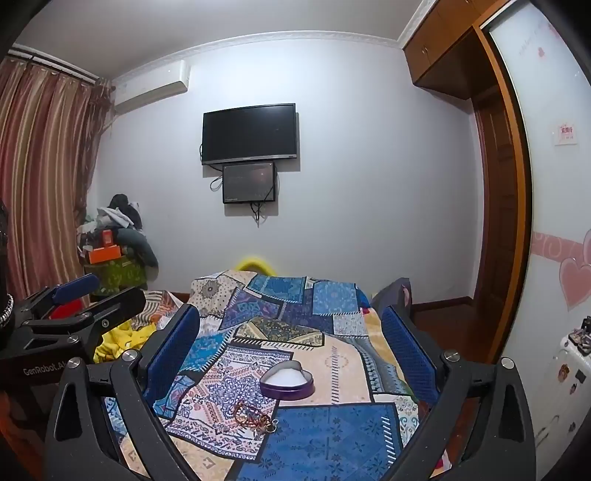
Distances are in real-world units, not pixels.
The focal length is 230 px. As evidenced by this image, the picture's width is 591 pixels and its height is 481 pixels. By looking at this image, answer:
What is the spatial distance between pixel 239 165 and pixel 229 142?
0.670ft

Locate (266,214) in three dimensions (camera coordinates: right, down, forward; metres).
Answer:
(-0.159, -0.227, 1.697)

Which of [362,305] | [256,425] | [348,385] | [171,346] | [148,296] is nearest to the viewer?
[171,346]

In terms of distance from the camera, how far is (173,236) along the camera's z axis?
1.761 metres

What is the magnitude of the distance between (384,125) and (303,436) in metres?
1.928

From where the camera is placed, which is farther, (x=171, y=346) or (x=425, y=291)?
(x=425, y=291)

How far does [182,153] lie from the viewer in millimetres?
1645

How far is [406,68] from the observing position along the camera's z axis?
1.405 metres

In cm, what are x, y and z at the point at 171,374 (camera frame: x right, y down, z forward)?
(-5.4, 6.0, 8.3)

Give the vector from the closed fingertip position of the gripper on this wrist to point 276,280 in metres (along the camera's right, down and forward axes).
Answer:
(-0.056, 0.145, 1.007)

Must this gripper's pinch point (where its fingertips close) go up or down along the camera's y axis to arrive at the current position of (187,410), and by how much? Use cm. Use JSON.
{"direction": "down", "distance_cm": 24.8}

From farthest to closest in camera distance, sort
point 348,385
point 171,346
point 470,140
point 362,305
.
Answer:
point 470,140
point 362,305
point 348,385
point 171,346

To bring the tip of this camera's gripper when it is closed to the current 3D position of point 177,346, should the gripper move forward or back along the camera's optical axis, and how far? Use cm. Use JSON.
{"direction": "back", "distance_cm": 3.6}

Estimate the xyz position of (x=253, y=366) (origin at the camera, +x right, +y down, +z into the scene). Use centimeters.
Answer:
(-7.9, 28.1, 47.0)

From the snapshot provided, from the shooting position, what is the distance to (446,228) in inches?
64.44

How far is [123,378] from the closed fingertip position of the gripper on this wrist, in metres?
0.096

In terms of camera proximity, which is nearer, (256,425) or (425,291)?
(256,425)

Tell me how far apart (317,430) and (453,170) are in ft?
6.960

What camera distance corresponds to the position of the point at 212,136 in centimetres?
154.1

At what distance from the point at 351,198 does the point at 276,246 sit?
67.6 centimetres

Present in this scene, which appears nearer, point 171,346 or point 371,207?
point 171,346

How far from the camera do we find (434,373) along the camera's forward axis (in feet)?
0.217

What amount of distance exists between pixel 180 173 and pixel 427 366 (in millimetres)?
1964

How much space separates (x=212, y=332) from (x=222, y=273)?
36.7cm

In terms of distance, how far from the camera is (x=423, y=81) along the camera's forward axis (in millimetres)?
1325

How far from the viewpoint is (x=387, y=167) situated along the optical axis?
1588mm

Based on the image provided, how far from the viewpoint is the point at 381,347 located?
25.92 inches
